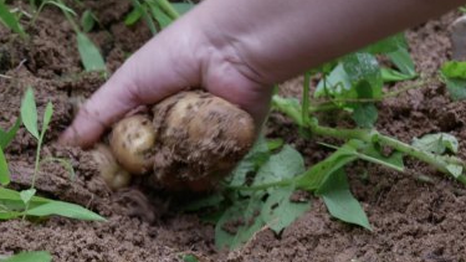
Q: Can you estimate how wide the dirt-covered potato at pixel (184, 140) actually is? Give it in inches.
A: Something like 2.4 in.
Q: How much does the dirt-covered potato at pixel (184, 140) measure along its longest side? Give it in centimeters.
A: It comes to about 9.0 cm.
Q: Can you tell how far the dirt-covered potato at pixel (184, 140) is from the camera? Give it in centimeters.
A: Roughly 85.2 cm from the viewpoint.
